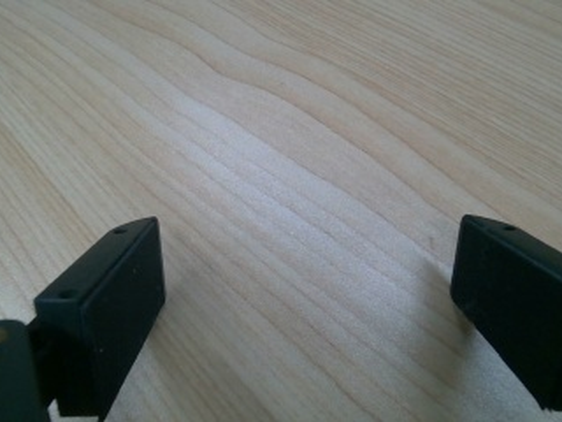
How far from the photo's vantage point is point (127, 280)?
0.233ft

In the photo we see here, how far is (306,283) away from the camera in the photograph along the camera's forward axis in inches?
4.14

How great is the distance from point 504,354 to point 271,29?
5.51 inches

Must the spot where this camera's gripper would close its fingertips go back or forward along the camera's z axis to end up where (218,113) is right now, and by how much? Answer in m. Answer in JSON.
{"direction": "forward", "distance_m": 0.021}

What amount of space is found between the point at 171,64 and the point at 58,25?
55 millimetres

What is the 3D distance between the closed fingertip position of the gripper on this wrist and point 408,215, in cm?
3.2

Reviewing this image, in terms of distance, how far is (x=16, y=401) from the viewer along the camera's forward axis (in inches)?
1.74

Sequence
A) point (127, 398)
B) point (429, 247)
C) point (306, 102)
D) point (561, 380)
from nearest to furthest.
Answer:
point (561, 380) → point (127, 398) → point (429, 247) → point (306, 102)

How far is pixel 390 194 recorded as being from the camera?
0.392 feet

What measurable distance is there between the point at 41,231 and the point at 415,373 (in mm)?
111

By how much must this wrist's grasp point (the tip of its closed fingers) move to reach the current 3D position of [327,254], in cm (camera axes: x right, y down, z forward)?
(0.6, 0.6, -0.3)

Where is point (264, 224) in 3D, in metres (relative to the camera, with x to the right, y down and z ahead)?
(-0.005, 0.004, 0.114)

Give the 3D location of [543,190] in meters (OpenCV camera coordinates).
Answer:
(0.083, -0.006, 0.121)

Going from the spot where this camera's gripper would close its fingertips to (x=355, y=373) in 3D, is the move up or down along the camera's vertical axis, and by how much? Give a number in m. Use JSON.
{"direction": "down", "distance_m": 0.034}

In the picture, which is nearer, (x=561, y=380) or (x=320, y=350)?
(x=561, y=380)

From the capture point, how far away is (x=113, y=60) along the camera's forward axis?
0.146 meters

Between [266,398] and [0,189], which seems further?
[0,189]

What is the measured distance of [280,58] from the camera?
148mm

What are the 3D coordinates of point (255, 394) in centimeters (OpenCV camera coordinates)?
(-0.6, 4.4, 9.2)

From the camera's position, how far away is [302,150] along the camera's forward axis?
0.416 ft

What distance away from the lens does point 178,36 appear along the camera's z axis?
154 millimetres

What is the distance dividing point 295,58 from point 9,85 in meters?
0.107

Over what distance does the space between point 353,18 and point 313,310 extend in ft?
0.408

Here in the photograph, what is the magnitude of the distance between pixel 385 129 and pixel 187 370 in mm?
97

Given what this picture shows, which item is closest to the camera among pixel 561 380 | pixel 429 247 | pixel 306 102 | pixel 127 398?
pixel 561 380

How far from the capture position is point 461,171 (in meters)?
0.124

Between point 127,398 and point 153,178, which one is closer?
point 127,398
